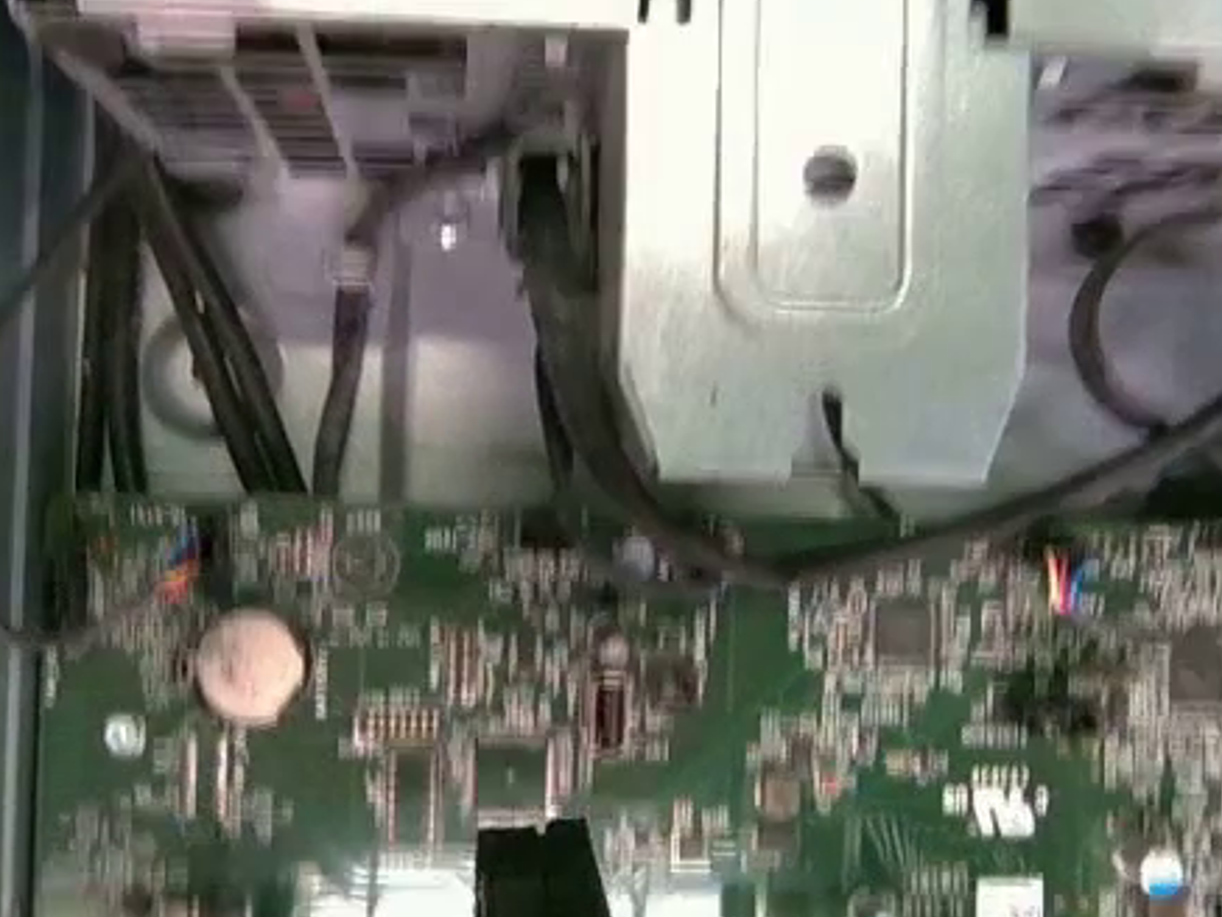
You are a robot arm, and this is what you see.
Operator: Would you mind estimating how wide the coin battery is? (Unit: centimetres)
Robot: 2.0 cm
